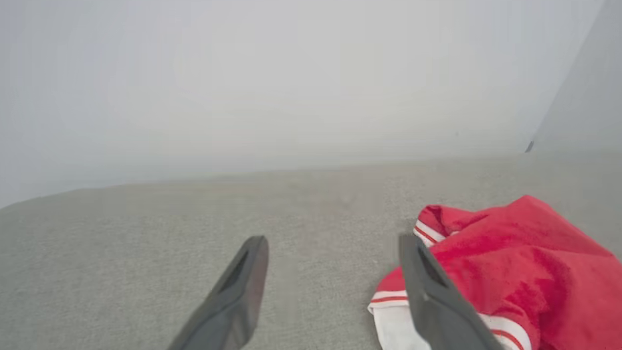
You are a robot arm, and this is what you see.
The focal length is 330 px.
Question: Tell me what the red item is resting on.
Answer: The red cloth is lying on a flat grey surface.

Question: How far are the garment located at <554, 306> and pixel <104, 96> from each other in cm? Format: JSON
Answer: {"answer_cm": 54.4}

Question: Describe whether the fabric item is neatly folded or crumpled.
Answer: The fabric is crumpled.

Question: Guess how far the garment located at <554, 306> is from the lens. I need it in cm. Format: JSON
Answer: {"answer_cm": 20.9}

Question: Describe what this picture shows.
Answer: Two dark gripper fingers reach over a grey surface with a rumpled red and white cloth on the right and a plain pale wall behind.

Question: Looking at this photo, what's the depth of pixel <104, 96> in cm? Format: JSON
Answer: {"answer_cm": 46.0}

